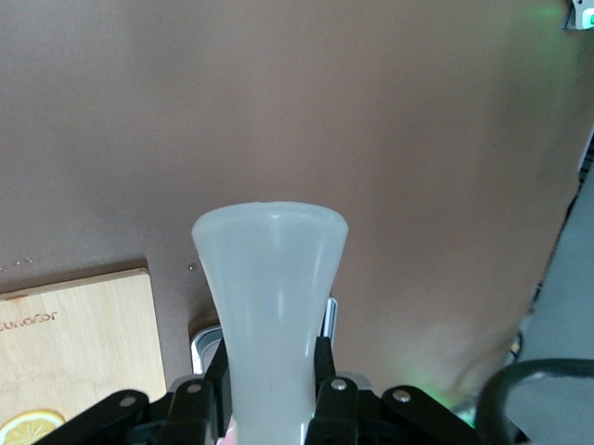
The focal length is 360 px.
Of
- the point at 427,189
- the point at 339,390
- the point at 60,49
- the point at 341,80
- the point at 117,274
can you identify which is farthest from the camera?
the point at 427,189

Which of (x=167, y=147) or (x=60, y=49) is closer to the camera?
(x=60, y=49)

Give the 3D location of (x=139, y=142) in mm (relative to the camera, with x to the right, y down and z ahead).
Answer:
(-146, -75, 327)

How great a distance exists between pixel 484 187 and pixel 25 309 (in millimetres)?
639

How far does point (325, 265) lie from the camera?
0.146 meters

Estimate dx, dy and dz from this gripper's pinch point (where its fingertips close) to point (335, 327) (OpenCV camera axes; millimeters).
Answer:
(64, 93, 363)

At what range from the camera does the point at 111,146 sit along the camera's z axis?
318mm

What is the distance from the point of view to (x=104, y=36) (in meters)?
0.284

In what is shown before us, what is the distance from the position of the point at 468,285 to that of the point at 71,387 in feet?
2.159

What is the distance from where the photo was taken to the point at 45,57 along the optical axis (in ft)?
0.895

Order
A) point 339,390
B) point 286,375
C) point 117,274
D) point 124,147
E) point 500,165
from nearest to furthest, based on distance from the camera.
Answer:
point 339,390
point 286,375
point 124,147
point 117,274
point 500,165

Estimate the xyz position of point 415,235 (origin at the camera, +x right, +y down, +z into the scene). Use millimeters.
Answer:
(182, 17, 562)

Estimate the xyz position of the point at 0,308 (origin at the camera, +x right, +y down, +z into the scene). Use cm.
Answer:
(-26.2, 7.4, 31.3)

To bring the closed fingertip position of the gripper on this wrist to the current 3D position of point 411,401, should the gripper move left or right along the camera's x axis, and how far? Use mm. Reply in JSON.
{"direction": "right", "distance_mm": 44}

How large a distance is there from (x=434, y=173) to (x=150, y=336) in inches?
17.16

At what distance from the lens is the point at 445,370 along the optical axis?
0.806 meters

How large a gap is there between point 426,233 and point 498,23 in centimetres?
30.4

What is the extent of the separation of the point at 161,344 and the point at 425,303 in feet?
1.501

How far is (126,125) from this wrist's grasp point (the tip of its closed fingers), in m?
0.255

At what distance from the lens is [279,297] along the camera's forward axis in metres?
0.136

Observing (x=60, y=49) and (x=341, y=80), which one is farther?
(x=341, y=80)

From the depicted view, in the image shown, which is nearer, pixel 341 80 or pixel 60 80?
pixel 60 80

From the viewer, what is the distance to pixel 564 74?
0.575 meters

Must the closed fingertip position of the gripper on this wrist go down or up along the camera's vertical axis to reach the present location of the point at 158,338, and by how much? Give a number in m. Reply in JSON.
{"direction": "down", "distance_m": 0.069}

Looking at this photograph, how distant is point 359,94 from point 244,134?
0.146 meters

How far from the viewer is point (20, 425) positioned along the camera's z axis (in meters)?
0.362

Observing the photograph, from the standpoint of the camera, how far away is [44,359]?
0.349m
